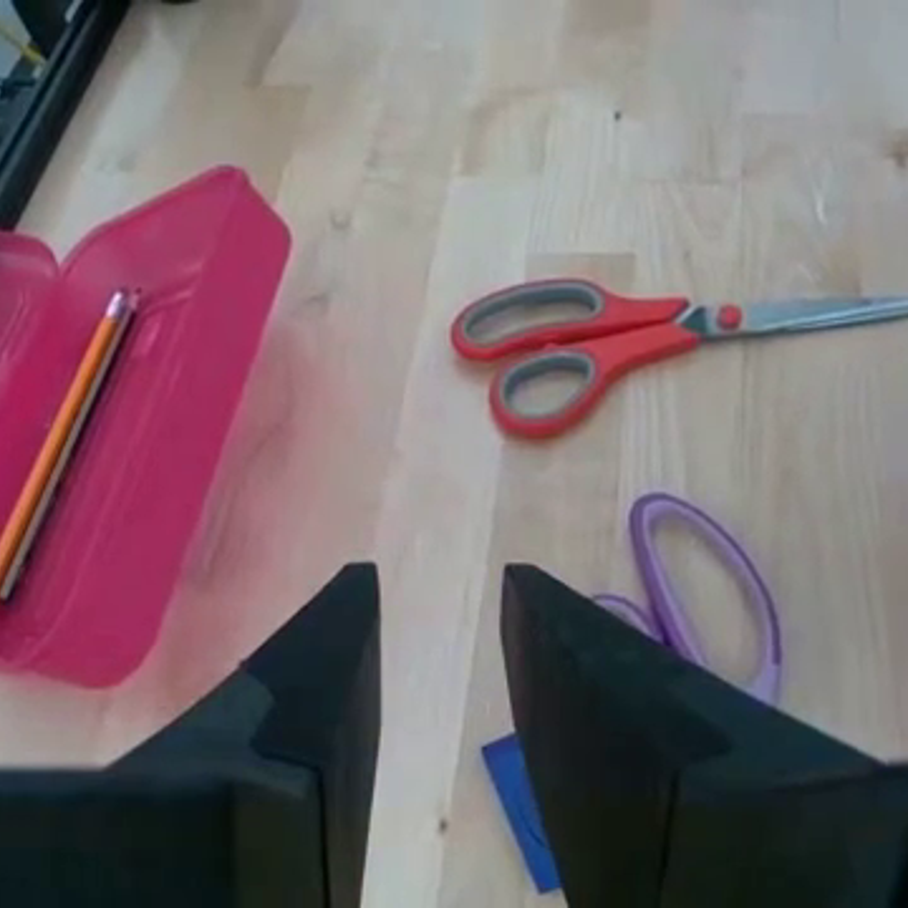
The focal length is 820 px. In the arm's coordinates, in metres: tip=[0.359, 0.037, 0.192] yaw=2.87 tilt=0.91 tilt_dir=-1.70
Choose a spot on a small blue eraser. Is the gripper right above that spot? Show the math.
Small blue eraser: pixel (495, 757)
Going straight down, the gripper lands at: (512, 818)
Error right in the picture ≈ -0.003 m
Error up in the picture ≈ 0.019 m
Picture right, in the arm's axes = (cos(yaw), sin(yaw)) = (cos(2.87), sin(2.87)) = (-0.963, 0.268)
Picture up, in the arm's axes = (-sin(yaw), cos(yaw)) = (-0.268, -0.963)
Move = error right × picture right + error up × picture up = -0.003 × (-0.963, 0.268) + 0.019 × (-0.268, -0.963) = (-0.002, -0.019) m
Goal = tip + move = (0.359, 0.037) + (-0.002, -0.019) = (0.357, 0.018) m
Length of the move = √((-0.002)² + (-0.019)²) = 0.019 m
Lined up (within 0.02 m)? 0.019 < 0.02, so yes
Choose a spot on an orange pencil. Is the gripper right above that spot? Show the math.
Orange pencil: pixel (29, 508)
Going straight down, the gripper lands at: (512, 818)
Error right in the picture ≈ -0.197 m
Error up in the picture ≈ 0.130 m
Picture right, in the arm's axes = (cos(yaw), sin(yaw)) = (cos(2.87), sin(2.87)) = (-0.963, 0.268)
Picture up, in the arm's axes = (-sin(yaw), cos(yaw)) = (-0.268, -0.963)
Move = error right × picture right + error up × picture up = -0.197 × (-0.963, 0.268) + 0.130 × (-0.268, -0.963) = (0.155, -0.178) m
Goal = tip + move = (0.359, 0.037) + (0.155, -0.178) = (0.514, -0.141) m
Length of the move = √(0.155² + (-0.178)²) = 0.236 m
Lined up (within 0.02 m)? 0.236 ≥ 0.02, so no
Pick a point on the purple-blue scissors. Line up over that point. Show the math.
Purple-blue scissors: pixel (651, 508)
Going straight down, the gripper lands at: (512, 818)
Error right in the picture ≈ 0.063 m
Error up in the picture ≈ 0.106 m
Picture right, in the arm's axes = (cos(yaw), sin(yaw)) = (cos(2.87), sin(2.87)) = (-0.963, 0.268)
Picture up, in the arm's axes = (-sin(yaw), cos(yaw)) = (-0.268, -0.963)
Move = error right × picture right + error up × picture up = 0.063 × (-0.963, 0.268) + 0.106 × (-0.268, -0.963) = (-0.089, -0.085) m
Goal = tip + move = (0.359, 0.037) + (-0.089, -0.085) = (0.270, -0.048) m
Length of the move = √((-0.089)² + (-0.085)²) = 0.123 m
Already lined up (within 0.02 m)? 0.123 ≥ 0.02, so no
